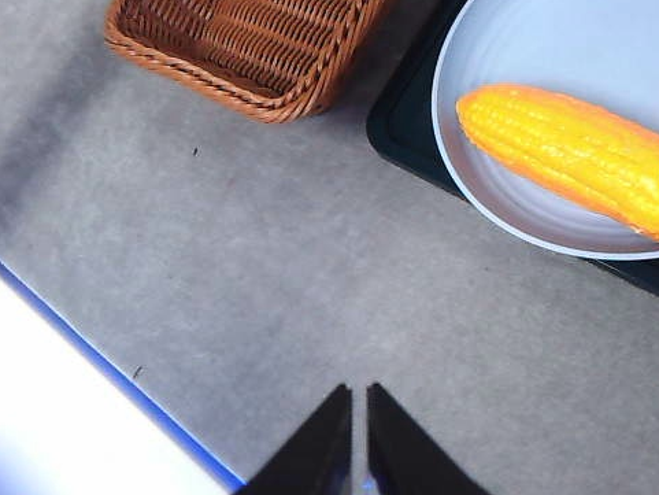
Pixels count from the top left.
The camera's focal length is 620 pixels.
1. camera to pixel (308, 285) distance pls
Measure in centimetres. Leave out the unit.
38
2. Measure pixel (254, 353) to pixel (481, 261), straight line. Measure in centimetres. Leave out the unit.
15
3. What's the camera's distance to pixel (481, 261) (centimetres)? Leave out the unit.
34
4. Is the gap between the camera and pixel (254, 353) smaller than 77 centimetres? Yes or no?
Yes
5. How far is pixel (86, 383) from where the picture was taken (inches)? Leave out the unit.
17
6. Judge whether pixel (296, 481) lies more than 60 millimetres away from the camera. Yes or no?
Yes
